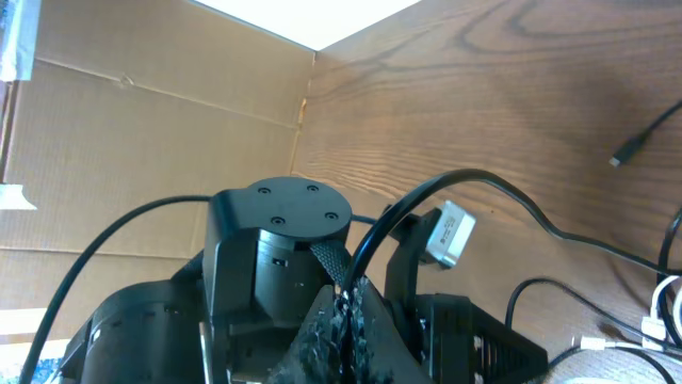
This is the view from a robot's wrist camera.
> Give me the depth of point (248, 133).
approx. 888 millimetres
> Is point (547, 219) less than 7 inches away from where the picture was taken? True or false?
false
